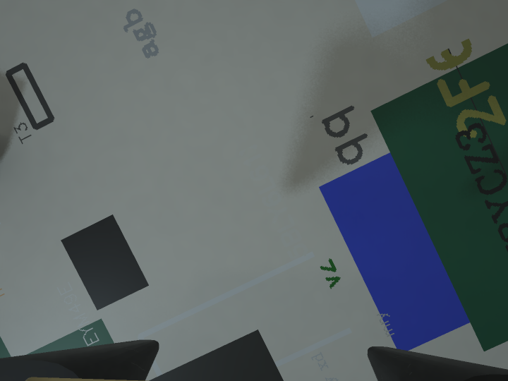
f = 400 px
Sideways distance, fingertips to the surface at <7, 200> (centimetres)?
left by 12.0 centimetres
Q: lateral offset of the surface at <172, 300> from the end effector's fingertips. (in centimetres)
left by 4.3 centimetres
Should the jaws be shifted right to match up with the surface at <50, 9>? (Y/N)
N
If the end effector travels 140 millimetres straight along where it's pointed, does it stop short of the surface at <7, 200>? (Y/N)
N
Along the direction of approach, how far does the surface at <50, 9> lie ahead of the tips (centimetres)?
6.0 centimetres
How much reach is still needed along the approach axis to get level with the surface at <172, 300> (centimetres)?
6.4 centimetres
